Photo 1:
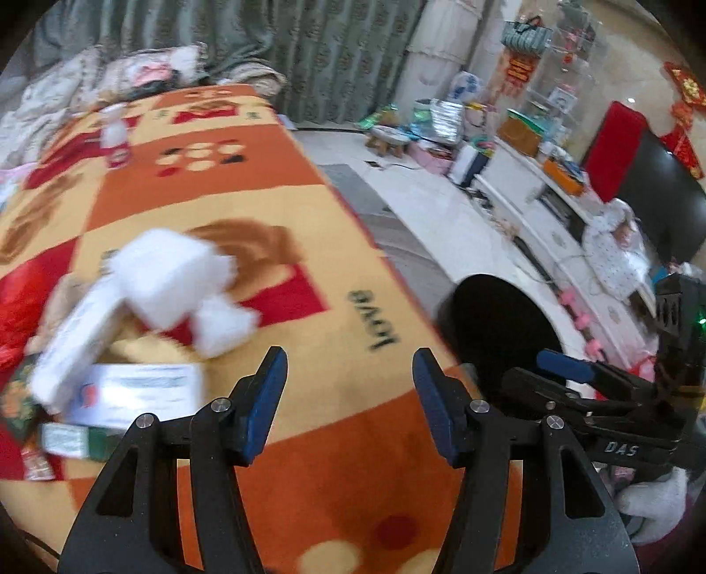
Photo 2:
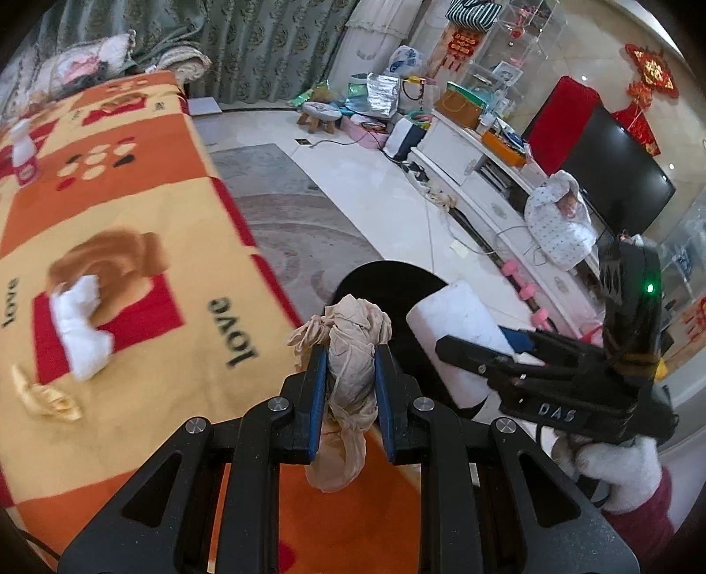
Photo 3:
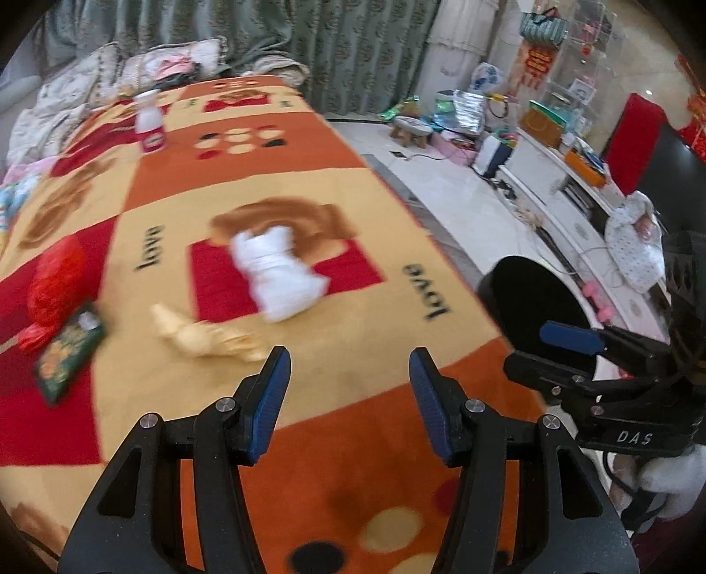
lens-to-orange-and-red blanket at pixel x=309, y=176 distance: 0.3 meters
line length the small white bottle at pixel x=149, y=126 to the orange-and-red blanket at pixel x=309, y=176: 0.3 meters
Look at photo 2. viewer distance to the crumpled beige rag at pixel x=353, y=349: 0.1 meters
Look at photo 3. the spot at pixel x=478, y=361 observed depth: 0.2 meters
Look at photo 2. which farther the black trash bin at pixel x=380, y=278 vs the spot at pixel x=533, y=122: The spot at pixel x=533, y=122
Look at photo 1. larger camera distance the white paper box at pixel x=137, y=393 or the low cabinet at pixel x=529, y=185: The low cabinet
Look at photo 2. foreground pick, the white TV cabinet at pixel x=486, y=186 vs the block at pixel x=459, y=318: The block
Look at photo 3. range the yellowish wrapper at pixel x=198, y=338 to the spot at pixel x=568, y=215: 1.7 meters
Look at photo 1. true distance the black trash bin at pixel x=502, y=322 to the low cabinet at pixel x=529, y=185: 1.4 meters
